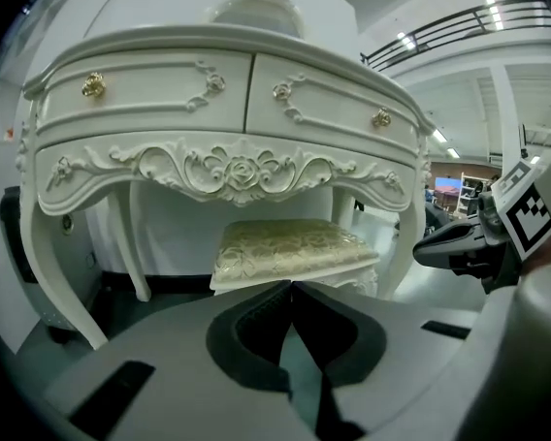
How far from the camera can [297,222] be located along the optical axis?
0.403 m

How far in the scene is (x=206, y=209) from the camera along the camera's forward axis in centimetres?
55.7

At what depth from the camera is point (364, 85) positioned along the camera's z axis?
0.155 m

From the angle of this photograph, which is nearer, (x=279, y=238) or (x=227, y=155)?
(x=227, y=155)

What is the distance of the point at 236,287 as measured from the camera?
222mm

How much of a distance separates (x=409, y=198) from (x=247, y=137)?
33.6 centimetres

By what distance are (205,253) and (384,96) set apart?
0.761 metres

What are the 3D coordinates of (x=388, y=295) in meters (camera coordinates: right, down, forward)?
(0.364, 0.257, 0.378)

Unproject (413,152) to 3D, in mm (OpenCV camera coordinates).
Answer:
(269, -131, 197)

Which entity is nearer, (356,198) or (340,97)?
(340,97)

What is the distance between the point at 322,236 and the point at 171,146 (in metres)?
0.317

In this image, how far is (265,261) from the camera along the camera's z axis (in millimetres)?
236

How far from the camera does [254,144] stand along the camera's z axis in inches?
6.40

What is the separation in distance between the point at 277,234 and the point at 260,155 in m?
0.195

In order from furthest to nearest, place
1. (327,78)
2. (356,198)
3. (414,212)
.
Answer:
(414,212) → (356,198) → (327,78)

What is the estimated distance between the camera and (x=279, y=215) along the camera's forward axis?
25.49 inches

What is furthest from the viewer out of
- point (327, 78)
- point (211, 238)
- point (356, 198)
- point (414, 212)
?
point (211, 238)

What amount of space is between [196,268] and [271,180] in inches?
24.96

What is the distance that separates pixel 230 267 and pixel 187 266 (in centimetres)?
52.3

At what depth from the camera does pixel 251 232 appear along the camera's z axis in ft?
1.083

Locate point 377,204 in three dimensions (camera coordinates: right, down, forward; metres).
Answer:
(0.181, -0.027, 0.223)

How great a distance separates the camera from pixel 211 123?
5.72 inches

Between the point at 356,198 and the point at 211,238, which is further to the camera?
the point at 211,238
